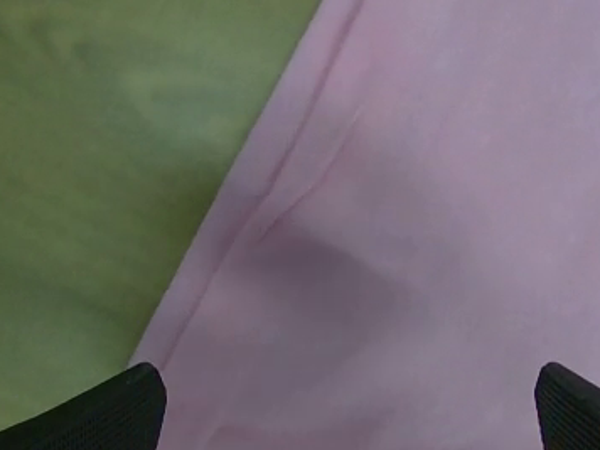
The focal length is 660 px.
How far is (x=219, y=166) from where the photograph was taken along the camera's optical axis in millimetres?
181

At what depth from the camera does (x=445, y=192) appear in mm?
184

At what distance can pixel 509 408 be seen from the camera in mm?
189

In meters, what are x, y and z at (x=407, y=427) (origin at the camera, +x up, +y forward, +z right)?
(-0.060, 0.188, 0.031)

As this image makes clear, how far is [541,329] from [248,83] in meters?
0.109

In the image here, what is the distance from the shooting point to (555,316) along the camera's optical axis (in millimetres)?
188

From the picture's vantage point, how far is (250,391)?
0.607ft

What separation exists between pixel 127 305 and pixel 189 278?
0.018 meters

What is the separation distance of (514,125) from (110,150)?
110 millimetres

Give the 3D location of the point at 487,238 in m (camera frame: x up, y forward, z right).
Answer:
(-0.004, 0.186, 0.054)

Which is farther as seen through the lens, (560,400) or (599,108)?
(599,108)

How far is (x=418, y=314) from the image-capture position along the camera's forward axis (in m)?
0.186

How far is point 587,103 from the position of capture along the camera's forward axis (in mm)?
185

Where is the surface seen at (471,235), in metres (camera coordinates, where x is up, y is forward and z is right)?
(-0.003, 0.185, 0.049)

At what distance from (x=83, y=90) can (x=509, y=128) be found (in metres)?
0.114

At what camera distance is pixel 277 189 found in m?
0.182

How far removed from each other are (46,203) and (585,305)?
15.4 centimetres

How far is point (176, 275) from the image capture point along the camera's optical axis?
7.19 inches

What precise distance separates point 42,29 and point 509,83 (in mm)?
122

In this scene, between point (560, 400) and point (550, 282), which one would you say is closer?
point (560, 400)
